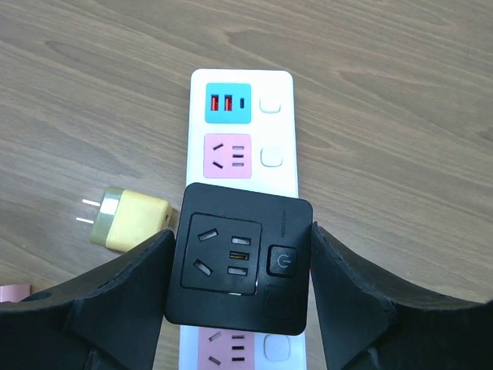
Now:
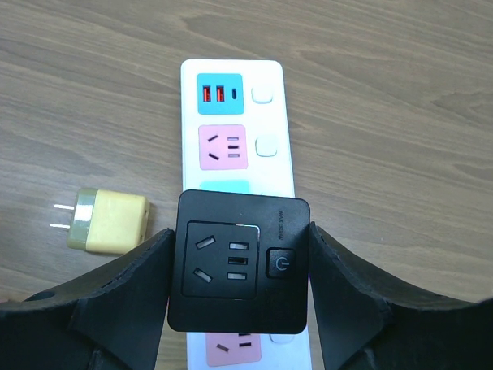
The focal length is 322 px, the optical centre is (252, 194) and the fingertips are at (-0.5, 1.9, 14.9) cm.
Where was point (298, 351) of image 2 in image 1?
out of view
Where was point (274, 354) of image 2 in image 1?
out of view
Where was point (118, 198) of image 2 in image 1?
[142, 199]
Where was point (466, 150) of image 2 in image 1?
out of view
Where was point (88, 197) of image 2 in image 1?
[113, 195]
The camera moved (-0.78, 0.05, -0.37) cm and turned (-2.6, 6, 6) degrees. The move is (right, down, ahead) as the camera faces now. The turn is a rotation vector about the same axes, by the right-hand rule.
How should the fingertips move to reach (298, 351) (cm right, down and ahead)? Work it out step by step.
Match in image 1: out of view, so can't triangulate
Depth by eye ≈ 20.3 cm
Right of the camera = (x − centre x) × depth ÷ focal length = (298 − 252) × 20.3 ÷ 322 = 2.9 cm
Down from the camera = (y − centre y) × depth ÷ focal length = (351 − 194) × 20.3 ÷ 322 = 9.9 cm
Offset = (right, down, depth) − fingertips = (2.9, 9.9, 20.3) − (-0.5, 1.9, 14.9) = (3.4, 8.0, 5.4) cm
Between the fingers? no
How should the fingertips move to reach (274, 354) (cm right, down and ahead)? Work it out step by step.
Match in image 1: out of view, so can't triangulate
Depth by eye ≈ 20.1 cm
Right of the camera = (x − centre x) × depth ÷ focal length = (274 − 252) × 20.1 ÷ 322 = 1.4 cm
Down from the camera = (y − centre y) × depth ÷ focal length = (354 − 194) × 20.1 ÷ 322 = 10.0 cm
Offset = (right, down, depth) − fingertips = (1.4, 10.0, 20.1) − (-0.5, 1.9, 14.9) = (1.9, 8.1, 5.2) cm
Between the fingers? no
